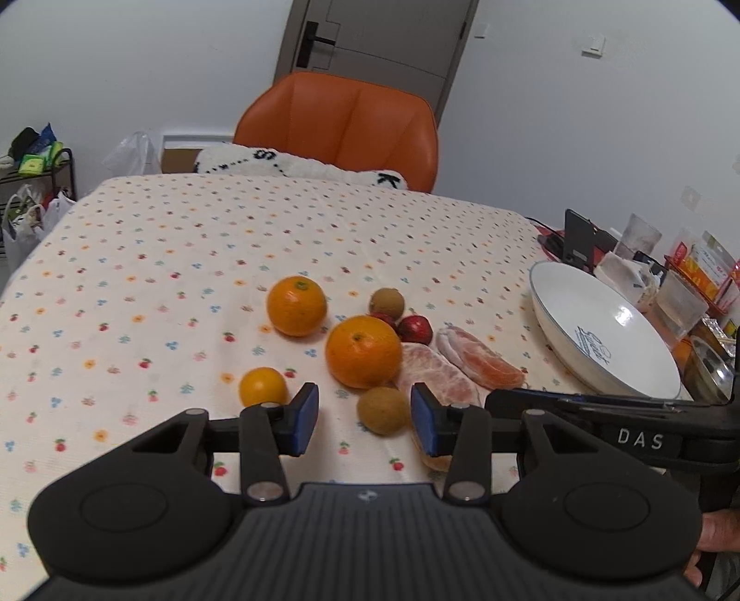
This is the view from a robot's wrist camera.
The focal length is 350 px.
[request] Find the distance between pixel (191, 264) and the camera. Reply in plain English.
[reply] From where the picture was taken, pixel (191, 264) is about 248 millimetres away.
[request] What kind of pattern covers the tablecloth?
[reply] Small, colorful fruit-like prints
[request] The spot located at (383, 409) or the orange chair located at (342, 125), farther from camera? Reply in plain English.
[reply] When the spot located at (383, 409) and the orange chair located at (342, 125) are compared by camera distance, the farther is the orange chair.
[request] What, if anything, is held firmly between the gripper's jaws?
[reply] Nothing
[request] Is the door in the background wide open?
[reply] No, it's closed
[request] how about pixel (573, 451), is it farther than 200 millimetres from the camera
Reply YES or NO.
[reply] NO
